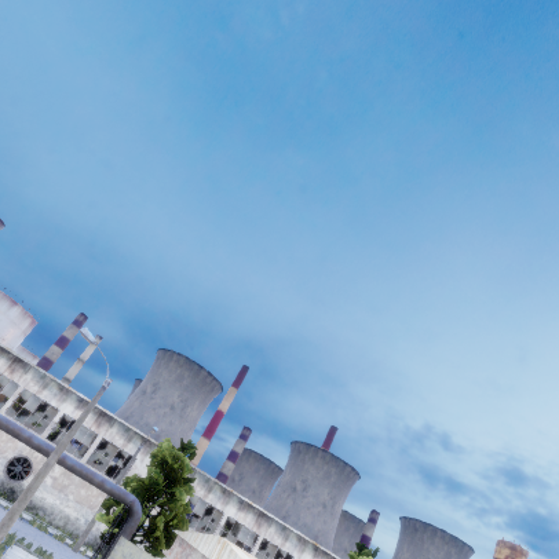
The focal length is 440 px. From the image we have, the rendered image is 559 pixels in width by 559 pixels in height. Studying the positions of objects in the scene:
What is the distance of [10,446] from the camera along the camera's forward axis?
34.5 m

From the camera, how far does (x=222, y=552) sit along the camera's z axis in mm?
13543

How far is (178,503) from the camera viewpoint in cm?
2351

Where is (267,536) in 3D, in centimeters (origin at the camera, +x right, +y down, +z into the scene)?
(-138, 2481, 4067)

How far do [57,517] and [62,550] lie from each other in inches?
261

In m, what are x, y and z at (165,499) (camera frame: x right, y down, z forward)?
(-6.11, 11.65, 21.98)

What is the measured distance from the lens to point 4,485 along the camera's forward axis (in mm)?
33410

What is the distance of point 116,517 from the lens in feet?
68.9

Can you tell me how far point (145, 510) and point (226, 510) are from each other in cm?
2083

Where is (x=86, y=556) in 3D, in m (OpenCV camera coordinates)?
(-14.86, 21.20, 30.87)

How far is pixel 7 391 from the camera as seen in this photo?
51.1 meters

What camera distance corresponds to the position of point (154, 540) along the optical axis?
21.3 meters

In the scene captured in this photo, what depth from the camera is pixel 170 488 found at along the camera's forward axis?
2307 cm

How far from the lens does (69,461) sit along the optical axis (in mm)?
19919

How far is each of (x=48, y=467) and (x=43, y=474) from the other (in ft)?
1.04
